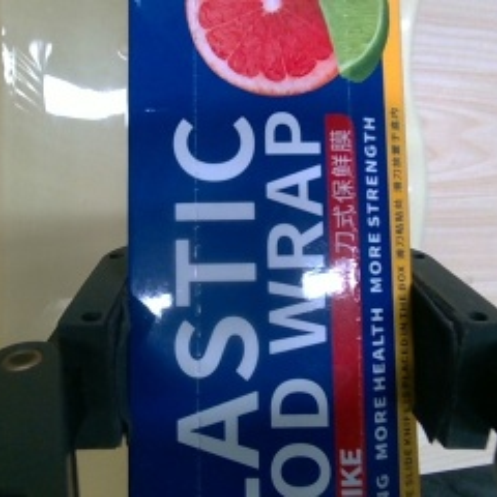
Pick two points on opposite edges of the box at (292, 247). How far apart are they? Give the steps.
Physical span ≈ 5.0 cm
Endpoints: (131, 249), (407, 247)
Apparent span = √((407 − 131)² + (249 − 247)²) = 276 px
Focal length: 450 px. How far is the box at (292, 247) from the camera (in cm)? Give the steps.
Depth = focal length × physical span ÷ apparent span = 450 × 5.0 ÷ 276 = 8.2 cm
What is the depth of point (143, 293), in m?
0.080
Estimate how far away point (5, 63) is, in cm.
23.3
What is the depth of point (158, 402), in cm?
8.0
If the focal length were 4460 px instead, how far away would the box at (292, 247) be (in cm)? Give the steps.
Depth = focal length × physical span ÷ apparent span = 4460 × 5.0 ÷ 276 = 80.8 cm
